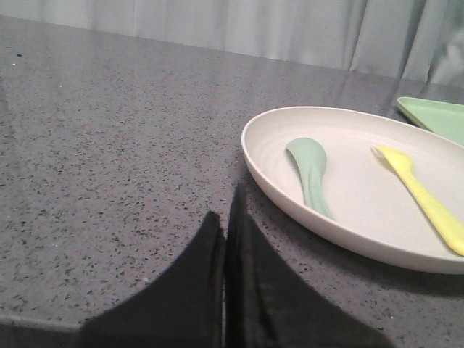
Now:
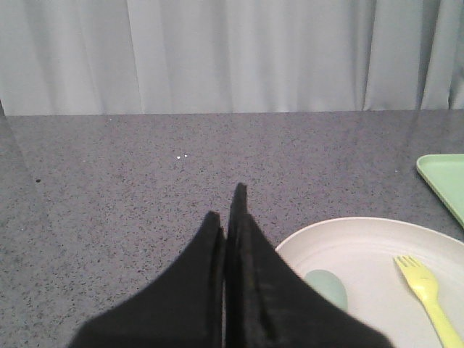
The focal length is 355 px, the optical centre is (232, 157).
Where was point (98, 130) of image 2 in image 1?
[85, 39]
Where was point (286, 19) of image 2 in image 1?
out of view
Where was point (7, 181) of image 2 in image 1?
out of view
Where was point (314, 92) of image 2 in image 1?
[306, 43]
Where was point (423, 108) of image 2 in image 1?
[404, 77]
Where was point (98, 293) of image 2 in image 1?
[77, 128]
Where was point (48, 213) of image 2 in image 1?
[28, 76]
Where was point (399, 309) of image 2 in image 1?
[374, 178]
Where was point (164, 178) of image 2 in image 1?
[152, 76]
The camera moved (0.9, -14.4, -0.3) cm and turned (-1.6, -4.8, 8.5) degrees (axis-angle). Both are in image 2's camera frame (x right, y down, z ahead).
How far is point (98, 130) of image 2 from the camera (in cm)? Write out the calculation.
Same point in image 1: (85, 39)
Lens distortion: small
With the camera's turn undone = (85, 39) rotated by (1.6, 4.8, -8.5) degrees = (102, 52)
Disparity in y = 52 - 130 = -78 px
Pixels from centre = 52 - 157 = -105 px
Depth = (focal length * move down - pixels from centre * move ahead) / disparity = (355 * (-14.4) - (-105) * (-0.3)) / (-78) = (-5112 - 31.5) / (-78) = -5143.5 / (-78) = 65.9 cm
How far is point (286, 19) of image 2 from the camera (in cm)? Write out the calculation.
Same point in image 1: out of view, so can't triangulate
Estimated depth: about 63.5 cm
